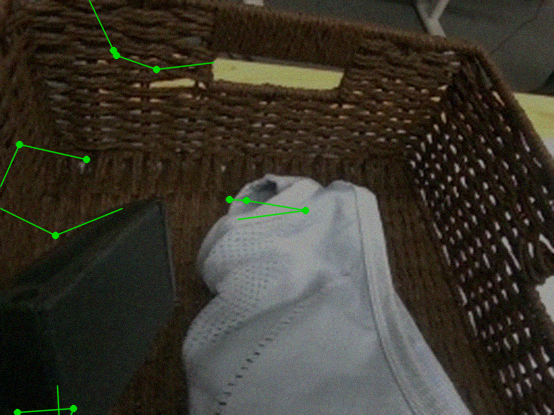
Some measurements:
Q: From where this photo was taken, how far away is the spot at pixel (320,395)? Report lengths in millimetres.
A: about 188 mm
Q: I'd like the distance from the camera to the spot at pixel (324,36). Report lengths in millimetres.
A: about 254 mm
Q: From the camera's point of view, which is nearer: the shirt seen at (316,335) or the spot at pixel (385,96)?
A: the shirt seen at (316,335)
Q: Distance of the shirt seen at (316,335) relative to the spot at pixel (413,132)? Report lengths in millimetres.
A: about 190 mm
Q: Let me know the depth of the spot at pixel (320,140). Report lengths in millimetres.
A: about 325 mm
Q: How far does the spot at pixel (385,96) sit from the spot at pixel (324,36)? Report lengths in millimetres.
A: about 68 mm
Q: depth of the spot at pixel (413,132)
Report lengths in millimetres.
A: about 331 mm
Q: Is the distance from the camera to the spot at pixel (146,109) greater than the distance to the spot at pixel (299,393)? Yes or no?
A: yes
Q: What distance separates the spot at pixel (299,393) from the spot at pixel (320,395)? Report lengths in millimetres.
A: about 9 mm
